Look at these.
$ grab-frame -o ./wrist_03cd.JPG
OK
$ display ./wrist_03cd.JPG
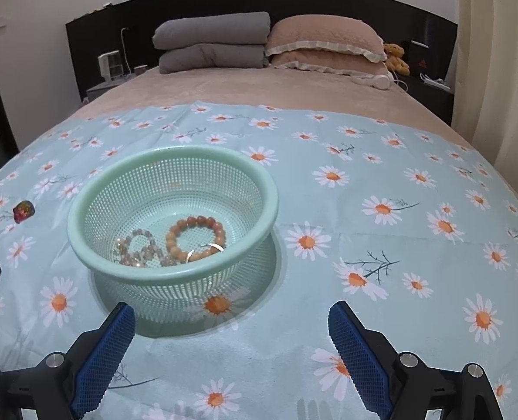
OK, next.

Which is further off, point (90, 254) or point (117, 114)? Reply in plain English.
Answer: I think point (117, 114).
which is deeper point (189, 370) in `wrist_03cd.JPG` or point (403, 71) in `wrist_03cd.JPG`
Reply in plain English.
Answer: It's point (403, 71) in `wrist_03cd.JPG`.
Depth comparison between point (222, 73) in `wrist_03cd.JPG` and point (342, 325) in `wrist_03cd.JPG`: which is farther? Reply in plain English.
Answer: Point (222, 73) in `wrist_03cd.JPG`, it's more distant.
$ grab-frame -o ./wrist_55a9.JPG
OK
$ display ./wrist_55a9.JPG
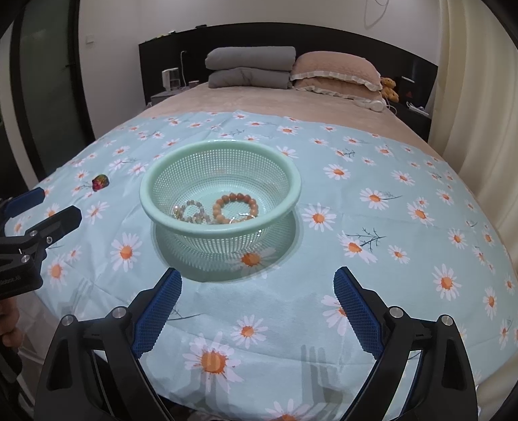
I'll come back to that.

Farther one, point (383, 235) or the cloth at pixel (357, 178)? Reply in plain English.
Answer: My answer is the cloth at pixel (357, 178).
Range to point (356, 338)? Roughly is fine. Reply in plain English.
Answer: I'd say 7 in.
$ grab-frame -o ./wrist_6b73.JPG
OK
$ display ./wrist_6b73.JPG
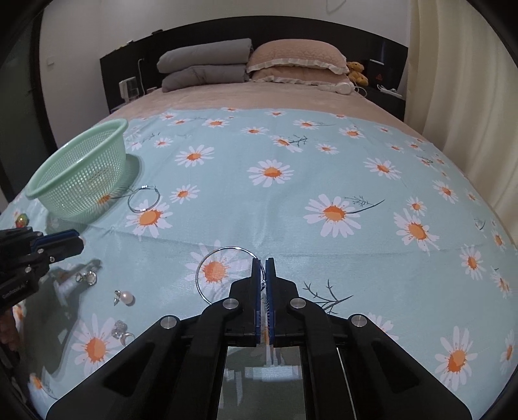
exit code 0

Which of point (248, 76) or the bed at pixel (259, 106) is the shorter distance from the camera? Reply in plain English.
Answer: The bed at pixel (259, 106) is closer.
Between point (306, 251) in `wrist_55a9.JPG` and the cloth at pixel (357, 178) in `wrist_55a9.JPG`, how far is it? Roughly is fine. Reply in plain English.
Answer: About 9 in, straight-line.
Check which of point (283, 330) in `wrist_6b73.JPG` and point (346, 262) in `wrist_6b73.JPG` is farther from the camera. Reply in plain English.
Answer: Point (346, 262) in `wrist_6b73.JPG` is the farther one.
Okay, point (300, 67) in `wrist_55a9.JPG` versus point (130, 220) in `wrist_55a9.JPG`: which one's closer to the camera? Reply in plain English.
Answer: Point (130, 220) in `wrist_55a9.JPG` is closest.
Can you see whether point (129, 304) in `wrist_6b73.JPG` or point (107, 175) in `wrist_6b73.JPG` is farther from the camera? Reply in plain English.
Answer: My answer is point (107, 175) in `wrist_6b73.JPG`.
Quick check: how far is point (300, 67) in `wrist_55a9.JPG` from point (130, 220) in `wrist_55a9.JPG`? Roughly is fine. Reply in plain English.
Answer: Around 57 in.
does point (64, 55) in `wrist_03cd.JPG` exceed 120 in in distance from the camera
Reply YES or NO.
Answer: NO.
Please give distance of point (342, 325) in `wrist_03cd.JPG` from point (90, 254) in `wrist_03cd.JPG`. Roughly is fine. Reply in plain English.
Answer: Roughly 7 in.
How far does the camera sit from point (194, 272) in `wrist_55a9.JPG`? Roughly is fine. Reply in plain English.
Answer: It's roughly 9 in from the lens.
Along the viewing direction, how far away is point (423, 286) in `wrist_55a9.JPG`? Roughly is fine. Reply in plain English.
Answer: 8 in from the camera.
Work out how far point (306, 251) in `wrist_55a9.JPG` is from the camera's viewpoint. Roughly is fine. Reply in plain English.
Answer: I'd estimate 10 in.
